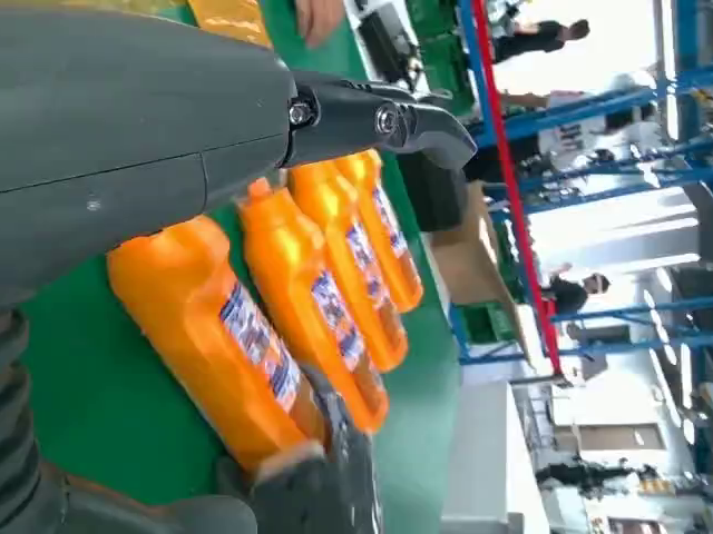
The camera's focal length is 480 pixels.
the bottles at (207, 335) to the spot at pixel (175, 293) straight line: 3.4 cm.
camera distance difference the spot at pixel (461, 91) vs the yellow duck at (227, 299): Not in view.
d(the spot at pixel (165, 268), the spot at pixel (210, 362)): 6.7 cm.
